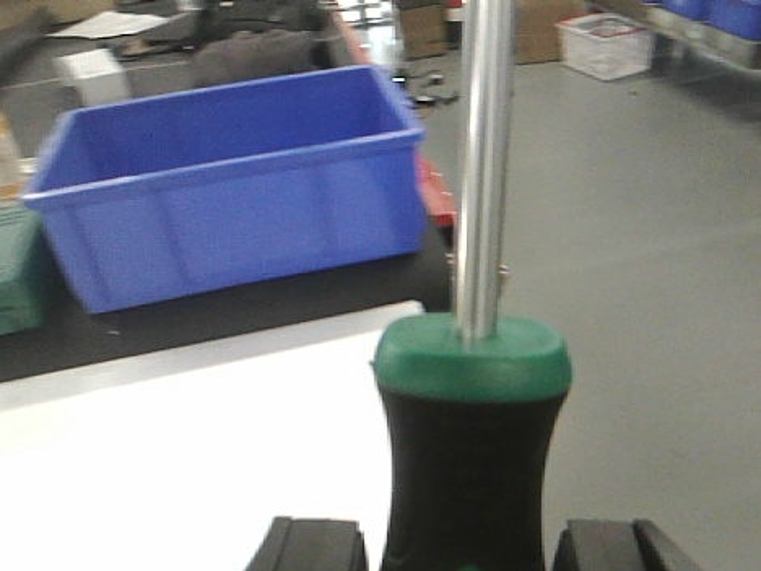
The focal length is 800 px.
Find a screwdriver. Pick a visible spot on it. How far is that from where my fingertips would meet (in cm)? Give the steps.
Where the fingertips would meet: at (468, 565), depth ≈ 12.0 cm
Screwdriver: at (472, 381), depth ≈ 9.8 cm
Forward = object depth − fingertip depth = 9.8 − 12.0 = -2.2 cm
Right of the fingertips ≈ 0.0 cm
Down from the fingertips ≈ -2.8 cm
Distance = √(forward² + right² + down²) = √((-2.2)² + 0.0² + (-2.8)²) = 3.6 cm
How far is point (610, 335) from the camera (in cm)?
227.3
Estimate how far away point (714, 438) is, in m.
1.88
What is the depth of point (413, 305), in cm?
105.5
